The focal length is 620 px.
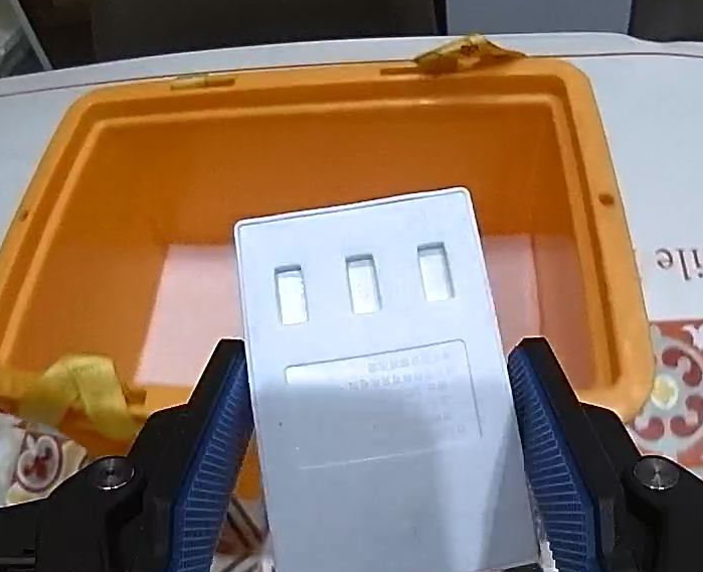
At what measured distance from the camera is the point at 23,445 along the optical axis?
0.378m

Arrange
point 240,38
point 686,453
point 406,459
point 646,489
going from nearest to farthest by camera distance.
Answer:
point 646,489 < point 406,459 < point 686,453 < point 240,38

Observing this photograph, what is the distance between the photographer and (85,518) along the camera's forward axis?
0.230 ft

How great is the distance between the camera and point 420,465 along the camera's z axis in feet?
0.350

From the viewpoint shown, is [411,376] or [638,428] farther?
[638,428]

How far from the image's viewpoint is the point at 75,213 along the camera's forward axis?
0.318m

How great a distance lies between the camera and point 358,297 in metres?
0.116

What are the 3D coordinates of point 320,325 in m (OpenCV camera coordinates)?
(-0.006, 0.007, 0.115)

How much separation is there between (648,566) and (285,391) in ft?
0.227

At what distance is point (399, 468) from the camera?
0.107m

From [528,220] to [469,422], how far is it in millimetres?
294

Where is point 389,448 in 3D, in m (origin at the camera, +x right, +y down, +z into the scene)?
(0.007, 0.029, 0.108)

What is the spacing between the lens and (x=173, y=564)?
6.9 centimetres

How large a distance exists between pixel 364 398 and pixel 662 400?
29.3cm

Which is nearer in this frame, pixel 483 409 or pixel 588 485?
pixel 588 485

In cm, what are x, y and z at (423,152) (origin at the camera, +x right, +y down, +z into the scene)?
(4.0, -7.4, 33.7)

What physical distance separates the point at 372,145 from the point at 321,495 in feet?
0.844

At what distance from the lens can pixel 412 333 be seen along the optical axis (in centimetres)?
11.3

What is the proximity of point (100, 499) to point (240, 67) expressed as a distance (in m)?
0.541

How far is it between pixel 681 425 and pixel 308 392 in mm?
300

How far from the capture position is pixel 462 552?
103mm

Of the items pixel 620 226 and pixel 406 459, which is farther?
pixel 620 226

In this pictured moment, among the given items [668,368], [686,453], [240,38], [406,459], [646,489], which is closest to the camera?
[646,489]
